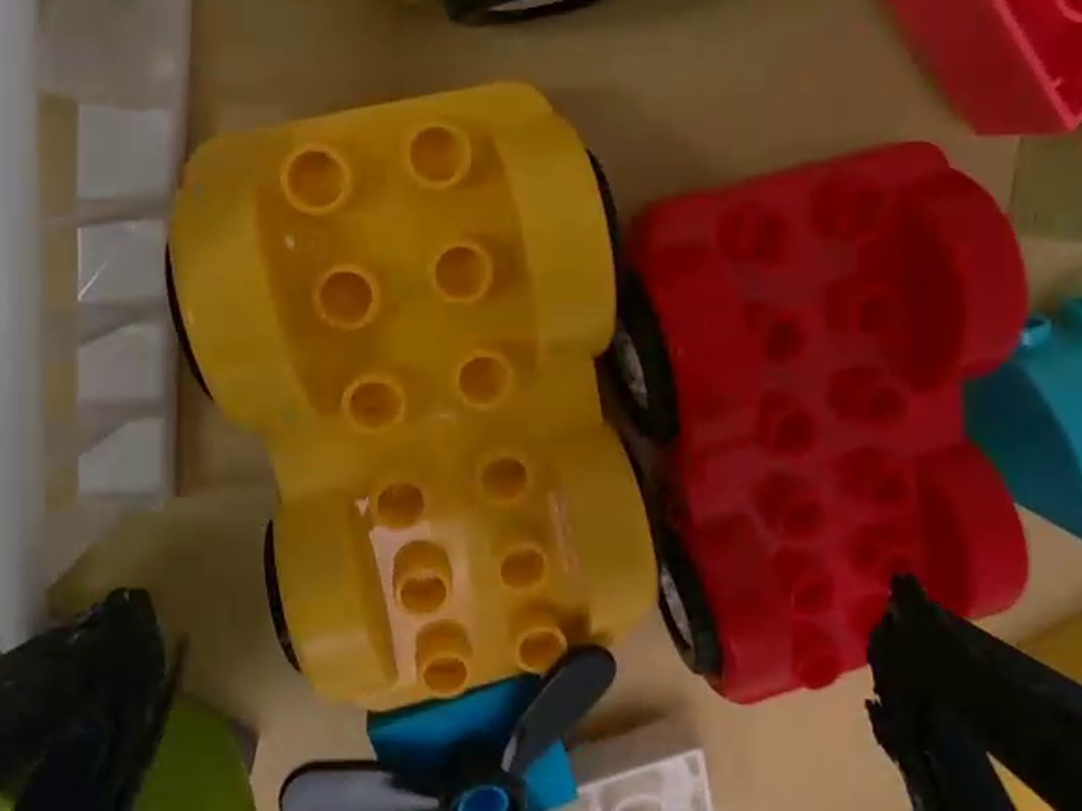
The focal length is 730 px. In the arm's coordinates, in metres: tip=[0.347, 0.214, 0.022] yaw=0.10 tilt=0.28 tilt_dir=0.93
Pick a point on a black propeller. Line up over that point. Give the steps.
Black propeller: pixel (486, 782)
Where the gripper would land: (489, 562)
Offset right in the image ≈ 0.000 m
Offset up in the image ≈ -0.041 m
Image right, in the arm's axes = (cos(yaw), sin(yaw)) = (cos(0.10), sin(0.10)) = (0.995, 0.100)
Image up, in the arm's axes = (-sin(yaw), cos(yaw)) = (-0.100, 0.995)
Move = offset right * image right + offset up * image up = 0.000 * (0.995, 0.100) + (-0.041) * (-0.100, 0.995) = (0.004, -0.041) m
New position = tip + move = (0.347, 0.214) + (0.004, -0.041) = (0.351, 0.173) m
Distance to move = sqrt(0.004^2 + (-0.041)^2) = 0.041 m
Lined up already (within 0.02 m)? 0.041 >= 0.02, so no
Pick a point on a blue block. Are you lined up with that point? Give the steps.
Blue block: pixel (421, 740)
Where the gripper would land: (489, 562)
Offset right in the image ≈ -0.011 m
Offset up in the image ≈ -0.036 m
Image right, in the arm's axes = (cos(yaw), sin(yaw)) = (cos(0.10), sin(0.10)) = (0.995, 0.100)
Image up, in the arm's axes = (-sin(yaw), cos(yaw)) = (-0.100, 0.995)
Move = offset right * image right + offset up * image up = -0.011 * (0.995, 0.100) + (-0.036) * (-0.100, 0.995) = (-0.007, -0.037) m
New position = tip + move = (0.347, 0.214) + (-0.007, -0.037) = (0.340, 0.177) m
Distance to move = sqrt((-0.007)^2 + (-0.037)^2) = 0.038 m
Lined up (within 0.02 m)? 0.038 >= 0.02, so no
